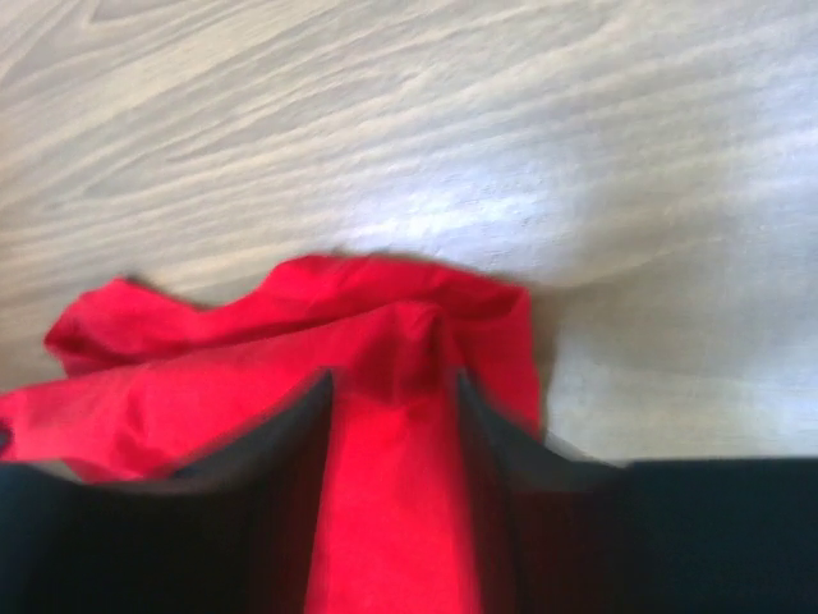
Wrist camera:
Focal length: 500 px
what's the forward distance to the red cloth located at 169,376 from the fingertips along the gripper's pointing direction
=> In the gripper's forward direction, the gap from the tips to the red cloth located at 169,376 measures 34 mm.
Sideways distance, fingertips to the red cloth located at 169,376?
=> The lateral shift required before the jaws line up with the red cloth located at 169,376 is 97 mm to the left.
